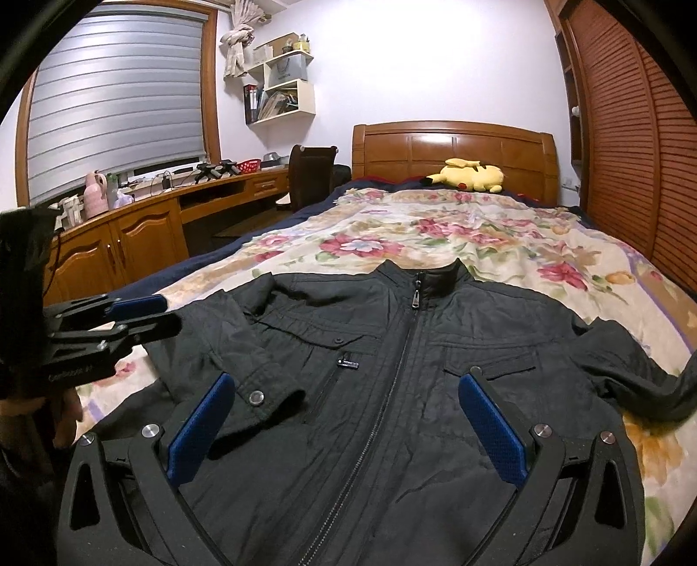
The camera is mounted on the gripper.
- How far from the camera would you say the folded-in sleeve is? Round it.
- The depth is 29cm.
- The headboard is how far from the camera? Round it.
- I'd say 144cm.
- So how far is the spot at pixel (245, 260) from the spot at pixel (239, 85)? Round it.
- roughly 195cm
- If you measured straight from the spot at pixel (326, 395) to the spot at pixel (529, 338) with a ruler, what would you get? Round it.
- About 25cm apart.
